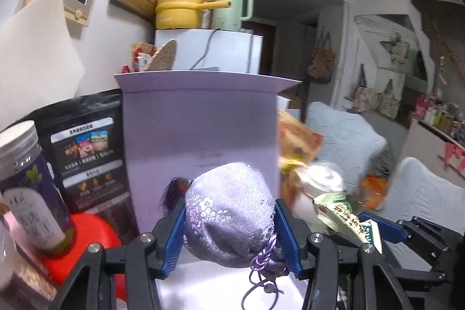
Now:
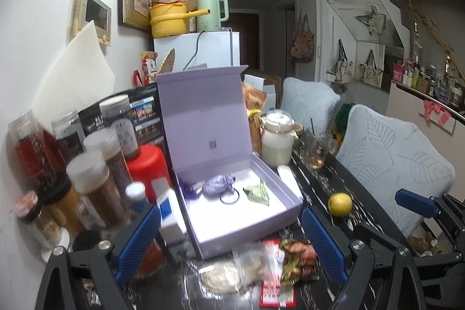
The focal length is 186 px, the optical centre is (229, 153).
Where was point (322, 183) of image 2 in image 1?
hidden
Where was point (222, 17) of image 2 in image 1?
[243, 15]
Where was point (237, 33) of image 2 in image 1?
[260, 38]
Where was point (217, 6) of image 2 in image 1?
[239, 2]
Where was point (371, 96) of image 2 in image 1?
[385, 128]
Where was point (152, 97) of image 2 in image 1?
[110, 119]
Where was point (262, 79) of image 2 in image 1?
[287, 101]
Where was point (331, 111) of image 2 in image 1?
[373, 158]
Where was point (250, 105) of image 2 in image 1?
[285, 149]
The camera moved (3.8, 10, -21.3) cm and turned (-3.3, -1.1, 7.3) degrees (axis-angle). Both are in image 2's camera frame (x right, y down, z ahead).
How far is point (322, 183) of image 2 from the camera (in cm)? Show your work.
Match in image 1: hidden, so can't triangulate
Depth ~ 48.1 cm
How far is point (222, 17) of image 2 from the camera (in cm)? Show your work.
Match in image 1: (243, 15)
Lens distortion: too large to triangulate
Depth ~ 90.8 cm
